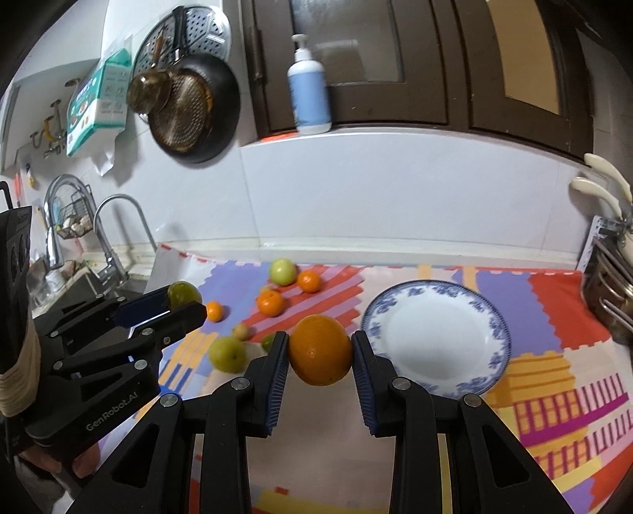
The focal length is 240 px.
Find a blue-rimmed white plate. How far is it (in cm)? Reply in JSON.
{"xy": [431, 340], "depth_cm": 29.3}
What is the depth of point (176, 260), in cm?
48.1
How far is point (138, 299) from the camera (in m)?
0.130
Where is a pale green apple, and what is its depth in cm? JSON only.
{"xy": [282, 271], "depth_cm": 41.7}
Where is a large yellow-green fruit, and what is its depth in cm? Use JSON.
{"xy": [226, 354], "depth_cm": 27.0}
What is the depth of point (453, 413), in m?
0.060
